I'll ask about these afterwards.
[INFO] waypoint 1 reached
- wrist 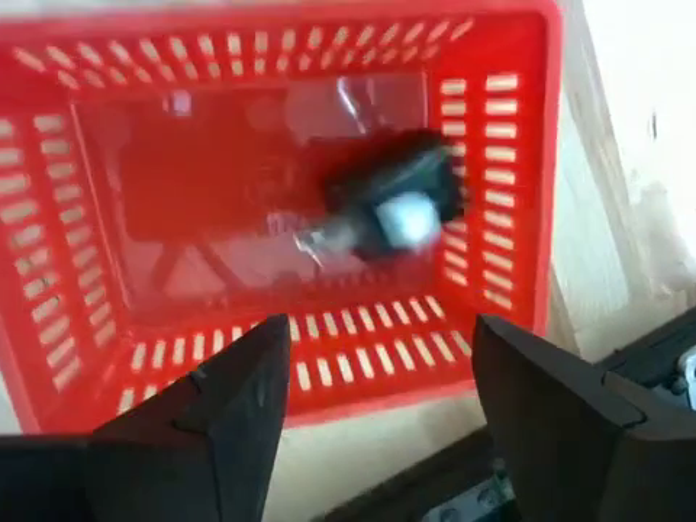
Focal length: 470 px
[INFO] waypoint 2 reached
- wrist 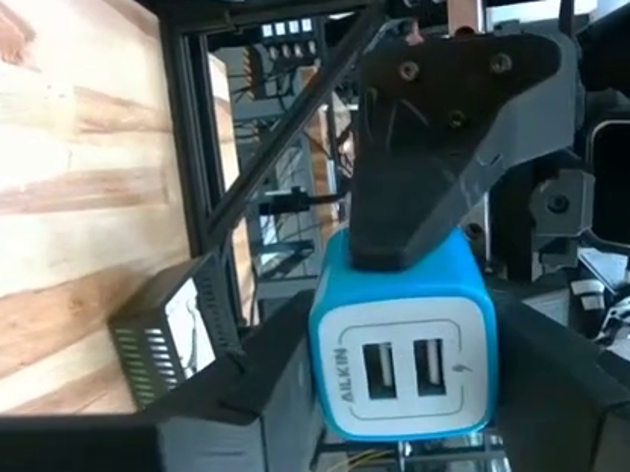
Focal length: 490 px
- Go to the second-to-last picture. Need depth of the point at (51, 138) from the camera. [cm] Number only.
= 16.8
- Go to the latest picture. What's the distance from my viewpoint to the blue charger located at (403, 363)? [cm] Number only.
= 8.4
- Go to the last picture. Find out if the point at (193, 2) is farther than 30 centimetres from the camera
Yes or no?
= yes
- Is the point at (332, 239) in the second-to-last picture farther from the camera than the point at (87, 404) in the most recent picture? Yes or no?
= no
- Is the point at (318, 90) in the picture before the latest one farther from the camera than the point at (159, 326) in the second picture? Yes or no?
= no
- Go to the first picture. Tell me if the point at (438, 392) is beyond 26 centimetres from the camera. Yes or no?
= no
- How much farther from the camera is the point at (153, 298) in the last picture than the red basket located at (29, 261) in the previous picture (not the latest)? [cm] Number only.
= 23.4
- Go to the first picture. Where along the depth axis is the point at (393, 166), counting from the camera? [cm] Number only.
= 18.7
